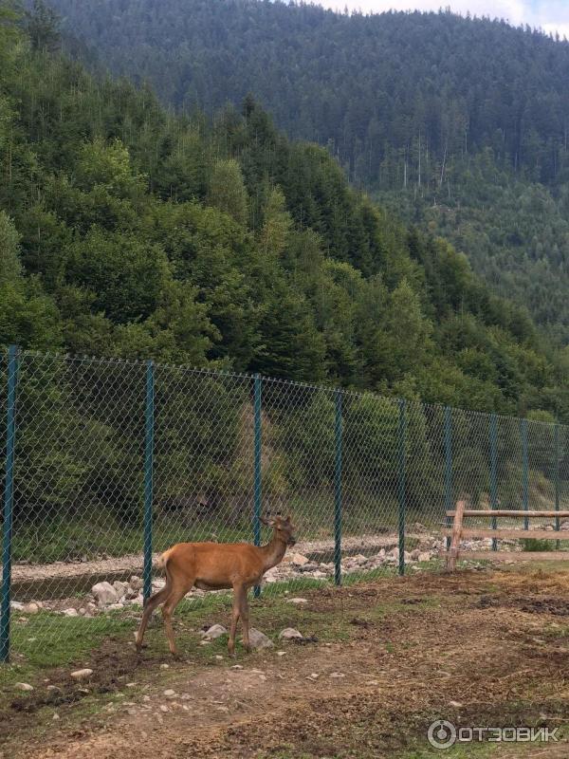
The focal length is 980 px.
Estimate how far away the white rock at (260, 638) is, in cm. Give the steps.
Edges: (249, 641), (272, 641)
Real size: about 21.6 cm
Apparent size = 272 - 249 = 23 px
Depth = focal length * real size / apparent size = 980 * 21.6 / 23 = 920.3 cm
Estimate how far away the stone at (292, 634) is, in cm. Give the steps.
Edges: (278, 635), (304, 639)
Real size: about 25.6 cm
Apparent size = sqrt((304 - 278)^2 + (639 - 635)^2) = 26 px
Depth = focal length * real size / apparent size = 980 * 25.6 / 26 = 964.9 cm
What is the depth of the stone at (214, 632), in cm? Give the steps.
Edges: (203, 637), (225, 627)
Real size: about 23.9 cm
Apparent size = sqrt((225 - 203)^2 + (637 - 627)^2) = 24 px
Depth = focal length * real size / apparent size = 980 * 23.9 / 24 = 975.9 cm
